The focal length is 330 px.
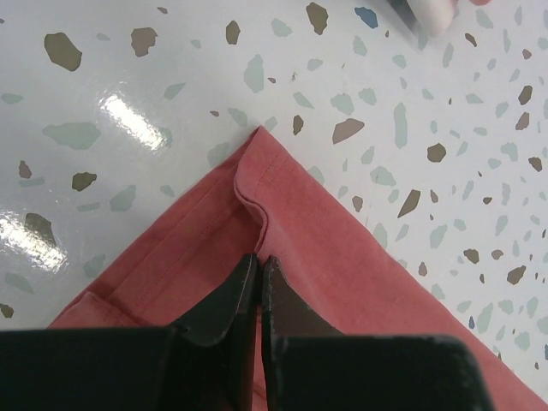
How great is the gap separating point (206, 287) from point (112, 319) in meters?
0.050

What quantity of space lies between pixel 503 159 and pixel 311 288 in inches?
7.99

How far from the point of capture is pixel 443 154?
255mm

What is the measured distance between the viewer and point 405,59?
0.238 m

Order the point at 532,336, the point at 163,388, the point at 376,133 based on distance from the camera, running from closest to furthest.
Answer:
the point at 163,388, the point at 376,133, the point at 532,336

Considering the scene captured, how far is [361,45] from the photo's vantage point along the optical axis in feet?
0.739

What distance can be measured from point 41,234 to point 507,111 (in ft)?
1.126

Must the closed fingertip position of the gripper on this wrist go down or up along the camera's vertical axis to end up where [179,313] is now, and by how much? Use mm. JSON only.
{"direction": "down", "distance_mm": 35}

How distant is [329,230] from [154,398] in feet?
0.623

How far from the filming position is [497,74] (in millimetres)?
271

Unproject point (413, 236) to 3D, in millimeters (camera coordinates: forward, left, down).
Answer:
(248, -100, 21)

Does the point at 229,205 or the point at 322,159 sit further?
the point at 322,159

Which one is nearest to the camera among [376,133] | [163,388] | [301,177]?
[163,388]

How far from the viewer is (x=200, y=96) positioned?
7.46 inches

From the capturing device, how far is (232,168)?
19.3 centimetres

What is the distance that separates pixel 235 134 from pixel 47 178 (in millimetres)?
100

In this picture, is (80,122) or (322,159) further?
(322,159)

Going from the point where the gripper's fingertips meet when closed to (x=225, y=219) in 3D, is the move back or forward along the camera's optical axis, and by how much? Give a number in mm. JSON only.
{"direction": "forward", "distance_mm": 45}

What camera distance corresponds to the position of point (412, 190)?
0.246 m

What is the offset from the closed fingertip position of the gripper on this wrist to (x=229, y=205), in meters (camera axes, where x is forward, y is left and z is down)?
(0.045, 0.021, -0.026)

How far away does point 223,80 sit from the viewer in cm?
19.4

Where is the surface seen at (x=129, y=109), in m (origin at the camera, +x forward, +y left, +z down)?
(0.177, 0.080, -0.053)

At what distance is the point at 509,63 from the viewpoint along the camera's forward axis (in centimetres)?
27.5

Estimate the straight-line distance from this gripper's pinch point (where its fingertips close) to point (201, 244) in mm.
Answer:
55

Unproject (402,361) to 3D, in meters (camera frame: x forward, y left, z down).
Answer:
(0.031, -0.012, 0.015)

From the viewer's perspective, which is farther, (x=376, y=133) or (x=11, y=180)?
(x=376, y=133)

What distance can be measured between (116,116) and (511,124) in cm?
30.2
